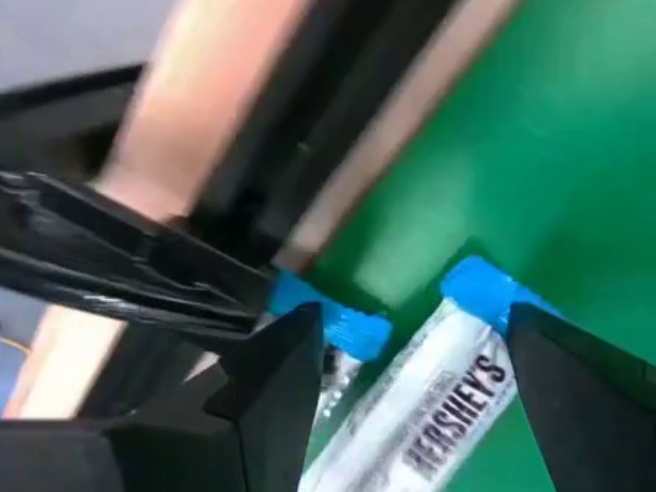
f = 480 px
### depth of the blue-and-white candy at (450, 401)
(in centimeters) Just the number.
10.6

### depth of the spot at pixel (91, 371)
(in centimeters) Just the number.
13.6

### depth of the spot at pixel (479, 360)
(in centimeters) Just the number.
10.3

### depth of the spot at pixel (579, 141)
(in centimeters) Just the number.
8.8

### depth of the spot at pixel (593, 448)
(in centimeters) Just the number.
6.9

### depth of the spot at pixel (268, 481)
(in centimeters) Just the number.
7.1

